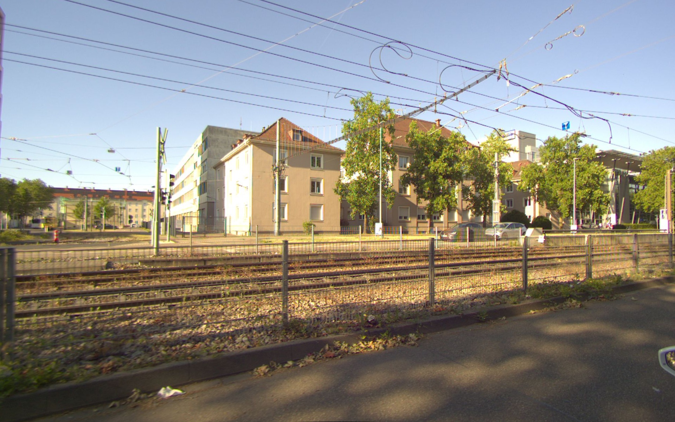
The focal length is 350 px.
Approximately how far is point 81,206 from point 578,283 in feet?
288

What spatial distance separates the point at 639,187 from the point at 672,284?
89184 millimetres

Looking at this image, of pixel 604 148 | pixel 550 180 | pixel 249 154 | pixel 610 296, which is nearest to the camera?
pixel 610 296

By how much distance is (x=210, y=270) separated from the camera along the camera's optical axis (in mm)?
9541

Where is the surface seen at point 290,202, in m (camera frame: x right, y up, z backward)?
(-5.64, 1.19, -39.81)

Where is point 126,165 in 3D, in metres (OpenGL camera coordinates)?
(-16.47, 3.56, -26.62)

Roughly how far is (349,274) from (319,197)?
3248 cm

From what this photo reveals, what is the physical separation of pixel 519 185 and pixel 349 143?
1570 inches

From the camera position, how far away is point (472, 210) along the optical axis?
50.7 m

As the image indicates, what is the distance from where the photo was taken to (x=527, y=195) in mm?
67038

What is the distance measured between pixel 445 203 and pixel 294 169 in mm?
20550

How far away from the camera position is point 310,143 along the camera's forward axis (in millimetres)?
40546

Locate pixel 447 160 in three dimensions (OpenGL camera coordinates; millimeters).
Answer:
(14339, 6811, -46361)

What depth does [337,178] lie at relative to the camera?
3956 centimetres

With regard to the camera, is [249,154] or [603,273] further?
[249,154]

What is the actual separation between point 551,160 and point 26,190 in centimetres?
7884

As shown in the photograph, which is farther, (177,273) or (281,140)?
(281,140)

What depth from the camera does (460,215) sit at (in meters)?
56.8

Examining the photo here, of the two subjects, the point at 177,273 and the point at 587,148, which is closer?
the point at 177,273

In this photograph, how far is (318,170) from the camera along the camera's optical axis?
41660mm

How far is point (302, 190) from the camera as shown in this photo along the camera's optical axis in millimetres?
40551

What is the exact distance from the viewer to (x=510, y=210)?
5750 centimetres

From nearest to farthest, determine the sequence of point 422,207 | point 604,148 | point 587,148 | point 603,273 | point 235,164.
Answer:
point 603,273, point 235,164, point 422,207, point 587,148, point 604,148
